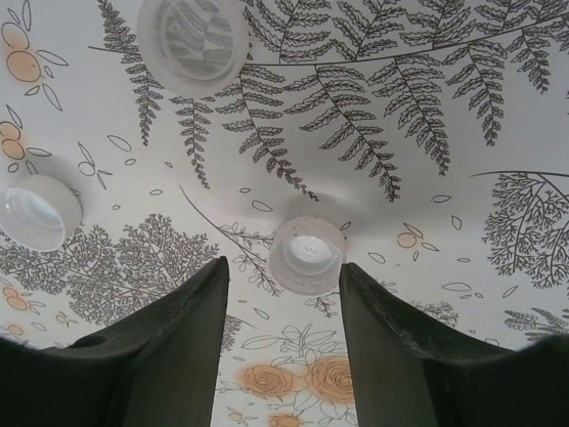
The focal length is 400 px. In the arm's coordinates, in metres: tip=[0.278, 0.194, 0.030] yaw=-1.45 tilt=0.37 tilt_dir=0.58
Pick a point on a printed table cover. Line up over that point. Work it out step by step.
Printed table cover: at (427, 111)
Spot straight below the gripper: (288, 248)
Error right in the image ≈ 0.045 m
Error up in the image ≈ 0.055 m
Image right, in the arm's axes = (cos(yaw), sin(yaw)) = (cos(-1.45), sin(-1.45)) = (0.121, -0.993)
Image up, in the arm's axes = (-sin(yaw), cos(yaw)) = (0.993, 0.121)
Move = error right × image right + error up × image up = 0.045 × (0.121, -0.993) + 0.055 × (0.993, 0.121) = (0.060, -0.038) m
Target = tip + move = (0.278, 0.194) + (0.060, -0.038) = (0.338, 0.156) m
Distance to move = √(0.060² + (-0.038)²) = 0.071 m
Lined up before the move (within 0.02 m)? 0.071 ≥ 0.02, so no
